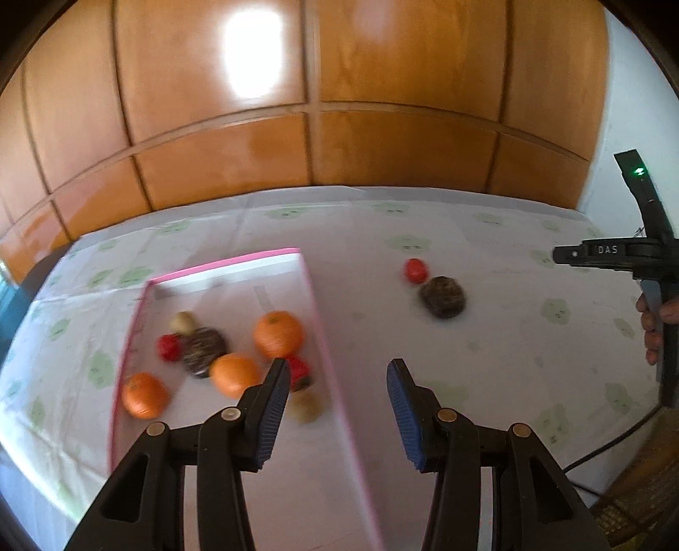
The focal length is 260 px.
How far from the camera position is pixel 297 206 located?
0.400 meters

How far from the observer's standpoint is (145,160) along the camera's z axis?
375 millimetres

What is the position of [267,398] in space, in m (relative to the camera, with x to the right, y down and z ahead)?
(-0.025, 0.036, 0.085)

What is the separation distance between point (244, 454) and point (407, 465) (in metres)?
0.142

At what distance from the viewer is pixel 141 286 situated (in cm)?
28.1

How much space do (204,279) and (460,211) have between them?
412 millimetres

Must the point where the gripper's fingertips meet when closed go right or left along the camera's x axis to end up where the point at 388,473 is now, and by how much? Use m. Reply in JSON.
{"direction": "right", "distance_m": 0.036}

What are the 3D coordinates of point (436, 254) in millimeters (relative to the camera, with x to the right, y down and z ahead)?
(129, -52, 319)

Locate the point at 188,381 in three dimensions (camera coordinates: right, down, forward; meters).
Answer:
(-0.131, 0.075, 0.192)

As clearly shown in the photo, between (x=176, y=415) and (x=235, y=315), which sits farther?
(x=235, y=315)

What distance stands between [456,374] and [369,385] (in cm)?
7.9

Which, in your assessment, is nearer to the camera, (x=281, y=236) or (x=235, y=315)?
(x=235, y=315)

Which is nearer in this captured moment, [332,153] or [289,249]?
[289,249]

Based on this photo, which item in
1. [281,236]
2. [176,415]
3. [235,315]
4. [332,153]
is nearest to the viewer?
[176,415]

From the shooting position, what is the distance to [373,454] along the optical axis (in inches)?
6.28

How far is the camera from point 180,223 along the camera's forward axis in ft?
1.270

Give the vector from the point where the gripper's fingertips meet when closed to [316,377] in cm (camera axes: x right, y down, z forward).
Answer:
(-1.6, 3.1, 7.0)

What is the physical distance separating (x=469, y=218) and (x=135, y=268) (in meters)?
0.544

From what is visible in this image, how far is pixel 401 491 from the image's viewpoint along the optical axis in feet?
0.453

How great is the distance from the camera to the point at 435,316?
25.0 cm

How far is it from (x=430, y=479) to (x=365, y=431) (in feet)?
0.206

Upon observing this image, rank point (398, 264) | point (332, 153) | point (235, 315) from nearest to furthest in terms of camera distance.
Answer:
point (235, 315)
point (398, 264)
point (332, 153)

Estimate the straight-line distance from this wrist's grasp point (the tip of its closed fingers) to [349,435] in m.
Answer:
0.053

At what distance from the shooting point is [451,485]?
46mm

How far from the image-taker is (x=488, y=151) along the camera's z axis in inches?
16.52

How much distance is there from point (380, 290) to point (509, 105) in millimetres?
491

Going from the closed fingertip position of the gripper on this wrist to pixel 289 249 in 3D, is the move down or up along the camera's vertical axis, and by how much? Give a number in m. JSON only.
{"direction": "up", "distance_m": 0.083}
